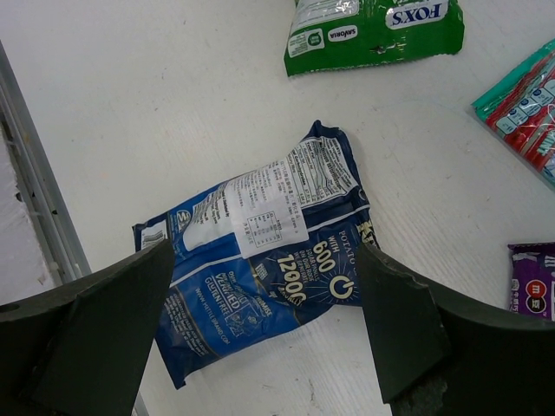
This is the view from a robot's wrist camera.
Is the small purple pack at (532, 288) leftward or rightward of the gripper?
It's right for the small purple pack at (532, 288).
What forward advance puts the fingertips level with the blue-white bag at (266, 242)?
5.6 cm from the fingertips.
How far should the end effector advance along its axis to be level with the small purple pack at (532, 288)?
About 1.7 cm, forward only.
